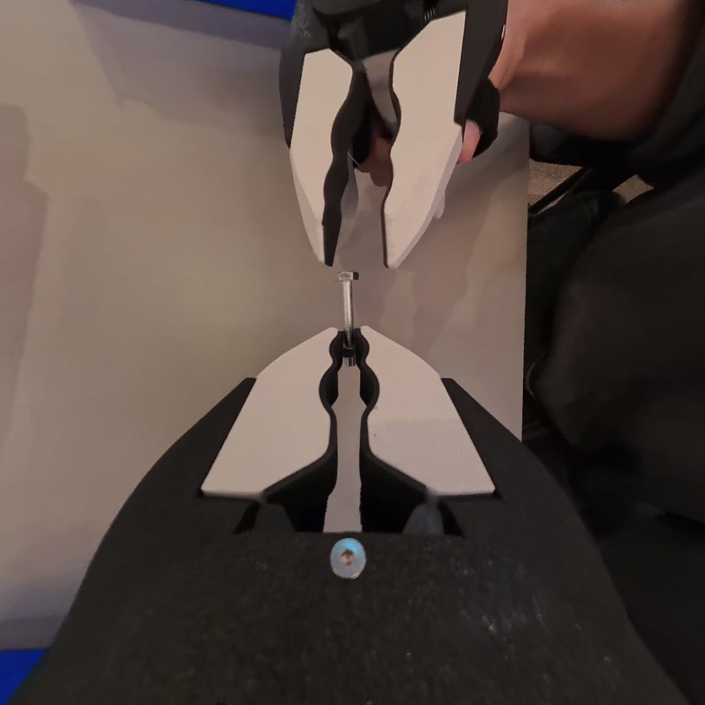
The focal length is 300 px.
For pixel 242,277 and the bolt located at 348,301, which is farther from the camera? Pixel 242,277.
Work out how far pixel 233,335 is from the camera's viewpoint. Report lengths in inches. 9.8 inches.
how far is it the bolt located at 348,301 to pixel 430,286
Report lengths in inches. 6.3 inches.
